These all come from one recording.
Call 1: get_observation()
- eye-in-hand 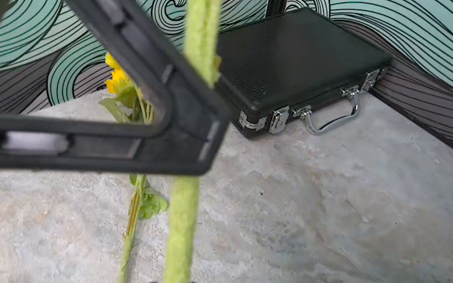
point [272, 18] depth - 65.7 cm
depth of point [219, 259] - 37.6 cm
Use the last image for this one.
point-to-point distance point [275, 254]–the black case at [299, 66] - 30.3 cm
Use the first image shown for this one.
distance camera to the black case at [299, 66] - 56.1 cm
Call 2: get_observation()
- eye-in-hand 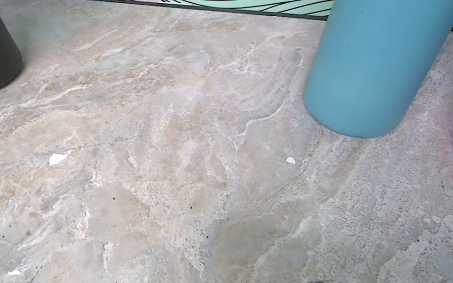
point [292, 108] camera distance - 39.2 cm
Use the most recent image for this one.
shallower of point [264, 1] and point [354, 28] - point [354, 28]
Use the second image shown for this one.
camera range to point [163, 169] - 32.5 cm
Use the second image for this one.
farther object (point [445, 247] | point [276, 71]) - point [276, 71]
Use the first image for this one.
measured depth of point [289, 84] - 52.1 cm
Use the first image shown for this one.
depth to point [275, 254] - 39.4 cm
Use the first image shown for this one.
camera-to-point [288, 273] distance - 38.1 cm
